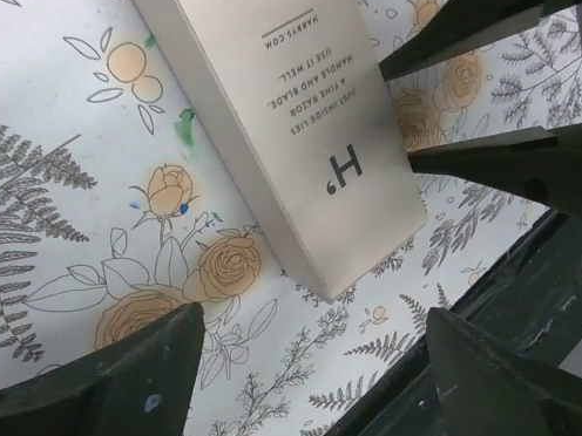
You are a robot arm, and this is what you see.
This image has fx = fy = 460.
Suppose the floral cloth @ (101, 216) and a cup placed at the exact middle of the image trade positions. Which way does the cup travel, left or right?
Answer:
Left
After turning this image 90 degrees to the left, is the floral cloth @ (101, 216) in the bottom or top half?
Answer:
Bottom
